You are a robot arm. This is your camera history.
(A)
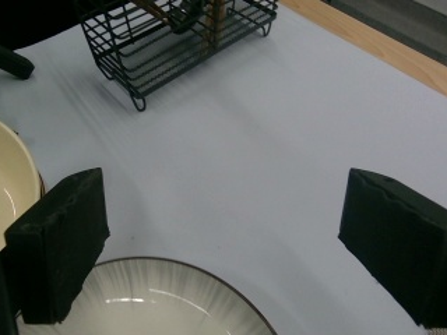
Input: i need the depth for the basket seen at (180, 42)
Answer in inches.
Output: 14.3 in
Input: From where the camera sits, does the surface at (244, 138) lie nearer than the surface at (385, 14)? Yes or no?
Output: yes
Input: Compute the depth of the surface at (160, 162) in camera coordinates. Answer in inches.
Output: 10.8 in
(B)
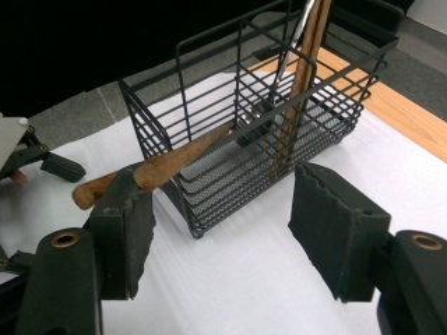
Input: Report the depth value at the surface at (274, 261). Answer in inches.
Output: 10.6 in
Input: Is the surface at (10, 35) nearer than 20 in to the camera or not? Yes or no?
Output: no
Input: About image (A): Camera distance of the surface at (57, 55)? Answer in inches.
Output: 13.7 in
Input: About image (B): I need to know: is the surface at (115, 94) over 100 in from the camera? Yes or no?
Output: no
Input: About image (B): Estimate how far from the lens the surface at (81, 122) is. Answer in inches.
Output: 48.0 in
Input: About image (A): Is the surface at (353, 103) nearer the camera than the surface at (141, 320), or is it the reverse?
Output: the surface at (141, 320)
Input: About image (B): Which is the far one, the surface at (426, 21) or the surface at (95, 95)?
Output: the surface at (426, 21)
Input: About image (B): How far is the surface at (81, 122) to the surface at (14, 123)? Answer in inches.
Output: 43.8 in
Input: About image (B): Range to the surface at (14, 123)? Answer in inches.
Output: 8.2 in
